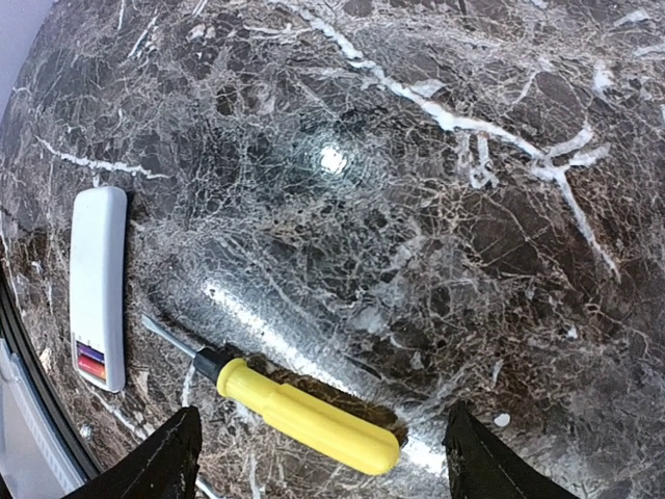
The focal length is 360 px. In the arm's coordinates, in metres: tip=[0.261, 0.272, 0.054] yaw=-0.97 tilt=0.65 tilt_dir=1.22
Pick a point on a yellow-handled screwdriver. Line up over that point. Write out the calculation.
Yellow-handled screwdriver: pixel (340, 436)
Where the gripper would land: (369, 387)
Error right in the image ≈ -0.006 m
Error up in the image ≈ -0.016 m
Image right, in the arm's axes = (cos(yaw), sin(yaw)) = (cos(-0.97), sin(-0.97)) = (0.565, -0.825)
Image up, in the arm's axes = (-sin(yaw), cos(yaw)) = (0.825, 0.565)
Move = error right · image right + error up · image up = -0.006 · (0.565, -0.825) + (-0.016) · (0.825, 0.565) = (-0.017, -0.004) m
New position = tip + move = (0.261, 0.272) + (-0.017, -0.004) = (0.244, 0.268) m
Length of the move = √((-0.017)² + (-0.004)²) = 0.017 m
Lined up before moving (within 0.02 m)? 0.017 < 0.02, so yes
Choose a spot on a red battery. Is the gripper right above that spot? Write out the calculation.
Red battery: pixel (90, 366)
Where the gripper would land: (369, 387)
Error right in the image ≈ -0.187 m
Error up in the image ≈ -0.018 m (measured in the arm's xy plane; from this camera angle, the point appears above the landing spot)
Image right, in the arm's axes = (cos(yaw), sin(yaw)) = (cos(-0.97), sin(-0.97)) = (0.565, -0.825)
Image up, in the arm's axes = (-sin(yaw), cos(yaw)) = (0.825, 0.565)
Move = error right · image right + error up · image up = -0.187 · (0.565, -0.825) + (-0.018) · (0.825, 0.565) = (-0.121, 0.144) m
New position = tip + move = (0.261, 0.272) + (-0.121, 0.144) = (0.140, 0.416) m
Length of the move = √((-0.121)² + 0.144²) = 0.188 m
Lined up (within 0.02 m)? 0.188 ≥ 0.02, so no
